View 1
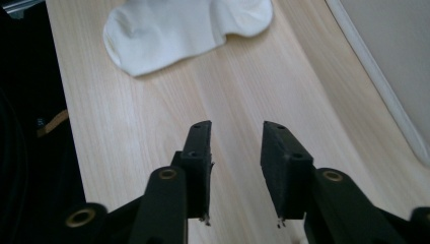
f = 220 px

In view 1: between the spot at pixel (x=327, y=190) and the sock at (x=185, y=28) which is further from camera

The sock at (x=185, y=28).

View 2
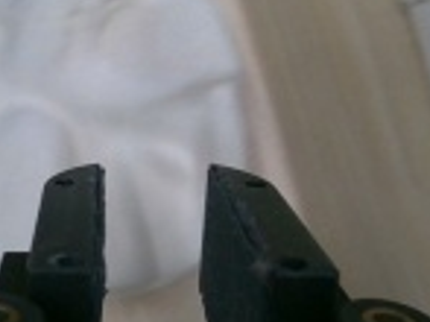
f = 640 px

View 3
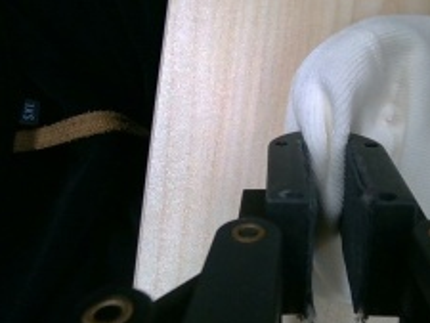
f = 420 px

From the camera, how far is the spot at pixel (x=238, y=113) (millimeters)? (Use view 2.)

Approximately 156 mm.

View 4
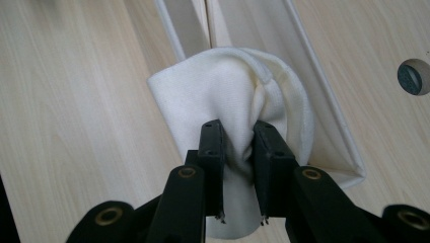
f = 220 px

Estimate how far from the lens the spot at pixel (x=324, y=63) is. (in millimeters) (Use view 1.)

Approximately 180 mm.

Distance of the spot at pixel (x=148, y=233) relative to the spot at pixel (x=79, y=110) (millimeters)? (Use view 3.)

Approximately 132 mm.

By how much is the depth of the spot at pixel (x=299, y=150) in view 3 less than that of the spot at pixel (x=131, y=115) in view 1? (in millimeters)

87 mm.

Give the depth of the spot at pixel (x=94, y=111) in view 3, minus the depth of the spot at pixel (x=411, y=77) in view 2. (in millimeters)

67 mm.

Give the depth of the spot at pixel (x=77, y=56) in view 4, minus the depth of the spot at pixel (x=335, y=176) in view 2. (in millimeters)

117 mm.

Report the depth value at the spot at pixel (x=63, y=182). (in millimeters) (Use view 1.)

Approximately 253 mm.

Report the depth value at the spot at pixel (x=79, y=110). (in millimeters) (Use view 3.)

Approximately 234 mm.

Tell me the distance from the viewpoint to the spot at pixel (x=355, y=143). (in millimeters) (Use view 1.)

Approximately 163 mm.

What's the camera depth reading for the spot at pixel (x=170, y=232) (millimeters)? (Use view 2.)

Approximately 147 mm.

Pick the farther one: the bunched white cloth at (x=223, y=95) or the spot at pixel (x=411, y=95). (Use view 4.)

The spot at pixel (x=411, y=95).

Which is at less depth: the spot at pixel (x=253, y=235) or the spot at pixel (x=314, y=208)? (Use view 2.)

The spot at pixel (x=253, y=235).

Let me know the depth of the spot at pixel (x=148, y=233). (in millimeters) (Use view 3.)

Approximately 124 mm.

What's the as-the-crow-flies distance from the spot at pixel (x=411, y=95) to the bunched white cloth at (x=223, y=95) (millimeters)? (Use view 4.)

Approximately 309 mm.

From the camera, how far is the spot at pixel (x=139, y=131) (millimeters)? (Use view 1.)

Approximately 173 mm.

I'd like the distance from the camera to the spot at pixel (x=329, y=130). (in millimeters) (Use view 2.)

Approximately 161 mm.

